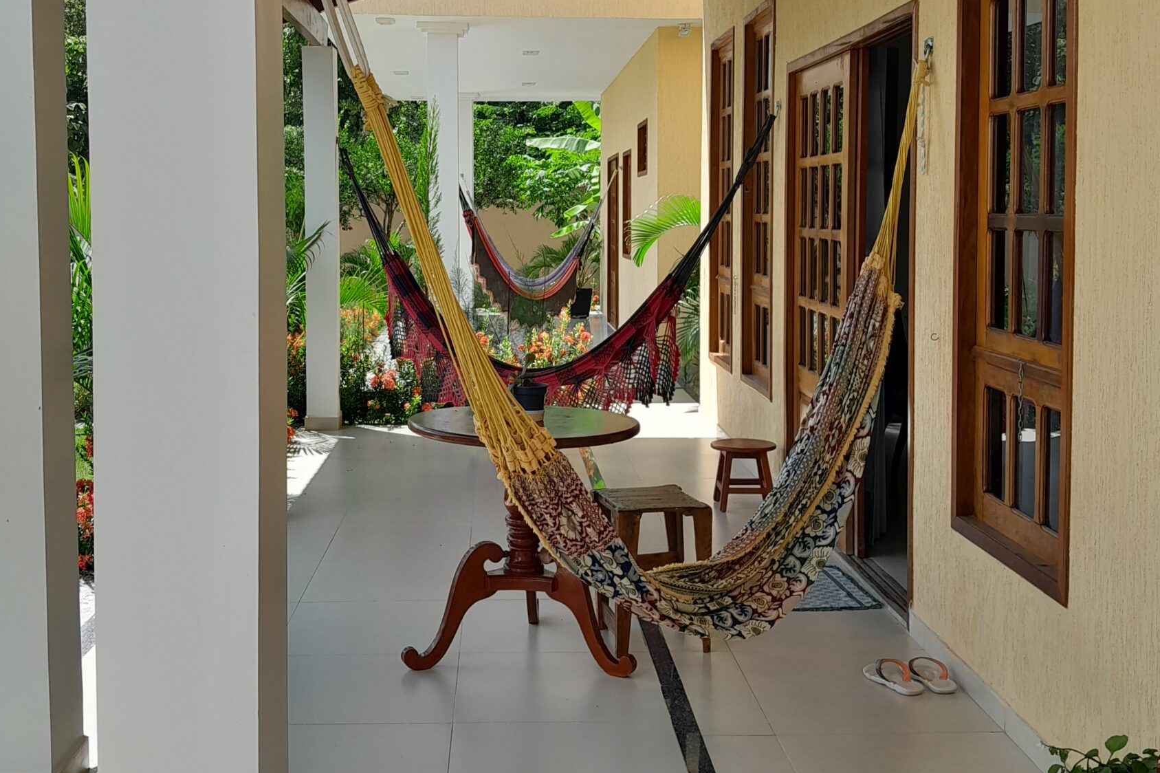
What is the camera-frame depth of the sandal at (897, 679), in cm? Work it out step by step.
Opposite edges: (868, 665), (924, 691)
Real size across the line of sight ~ 19.2 cm
Apparent size = sqrt((924 - 868)**2 + (691 - 665)**2) = 62 px
Focal length ~ 1370 px
Distance = focal length * real size / apparent size = 1370 * 19.2 / 62 = 424.3 cm
